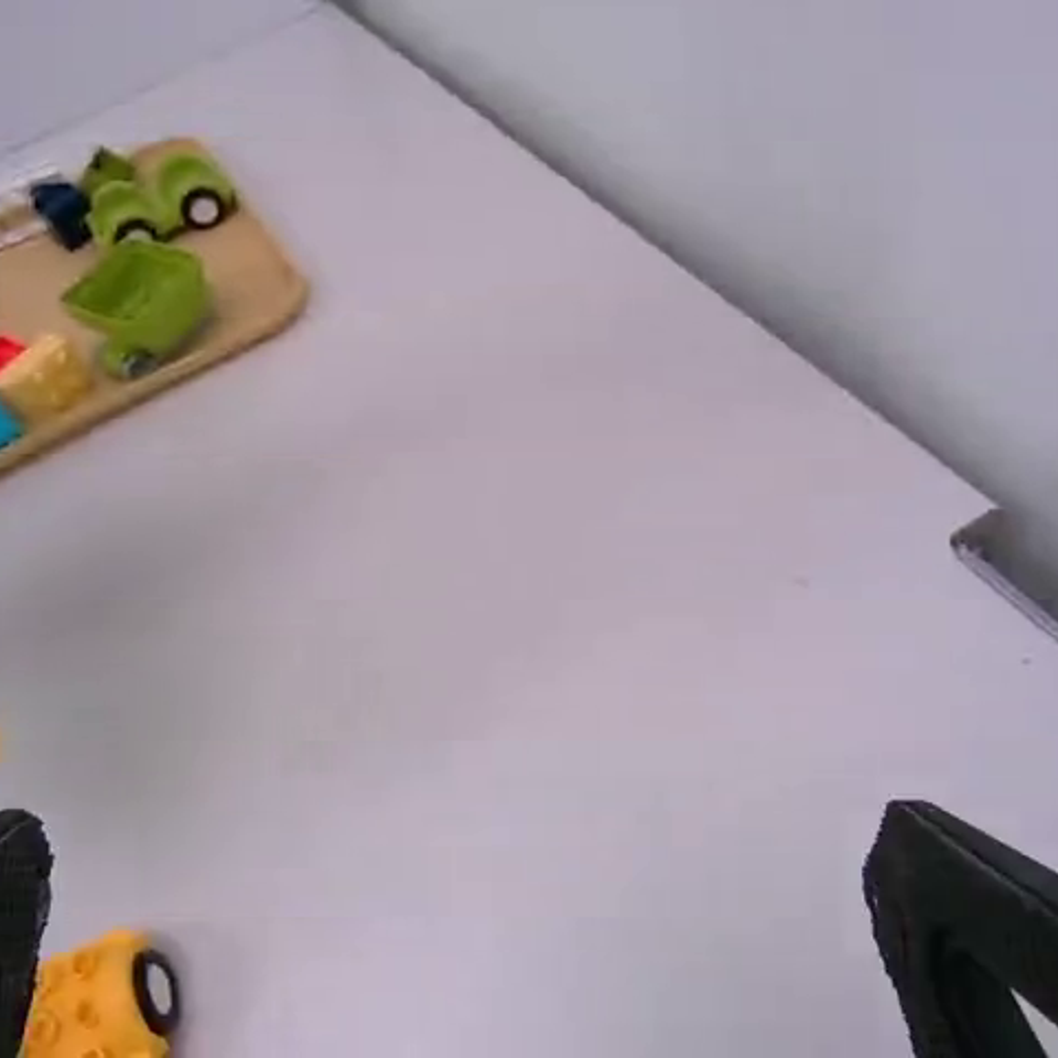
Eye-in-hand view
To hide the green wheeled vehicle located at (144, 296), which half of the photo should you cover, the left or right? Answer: left
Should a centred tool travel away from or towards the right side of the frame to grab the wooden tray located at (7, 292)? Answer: away from
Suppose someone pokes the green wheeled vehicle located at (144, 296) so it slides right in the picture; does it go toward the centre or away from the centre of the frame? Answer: toward the centre
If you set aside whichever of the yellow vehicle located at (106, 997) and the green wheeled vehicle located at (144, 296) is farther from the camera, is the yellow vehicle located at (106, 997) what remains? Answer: yes
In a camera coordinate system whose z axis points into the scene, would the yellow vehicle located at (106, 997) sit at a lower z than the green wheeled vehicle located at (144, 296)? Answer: yes
